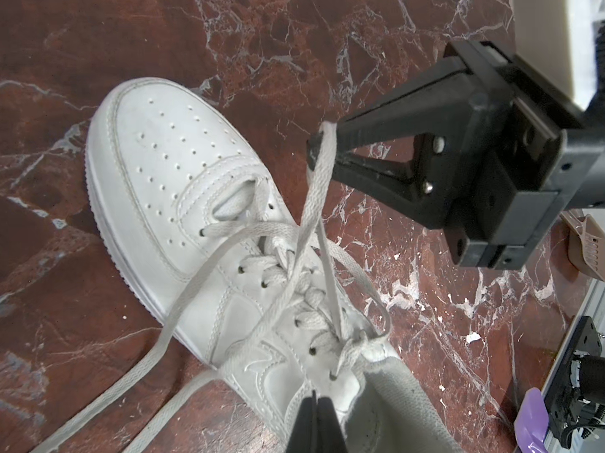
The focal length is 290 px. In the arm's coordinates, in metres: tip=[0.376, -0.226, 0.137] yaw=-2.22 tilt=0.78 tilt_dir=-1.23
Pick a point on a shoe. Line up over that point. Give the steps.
Shoe: pixel (219, 262)
Spot straight below the gripper: (260, 377)
Offset right in the image ~ -0.022 m
Offset up in the image ~ 0.054 m
Image right, in the arm's axes = (cos(yaw), sin(yaw)) = (cos(-2.22), sin(-2.22)) = (-0.605, -0.797)
Image up, in the arm's axes = (-sin(yaw), cos(yaw)) = (0.797, -0.605)
Move = offset right * image right + offset up * image up = -0.022 * (-0.605, -0.797) + 0.054 * (0.797, -0.605) = (0.056, -0.015) m
Target = tip + move = (0.376, -0.226) + (0.056, -0.015) = (0.432, -0.241) m
Distance to move = sqrt(0.056**2 + (-0.015)**2) = 0.058 m
Lined up already (within 0.02 m)? 0.058 >= 0.02, so no
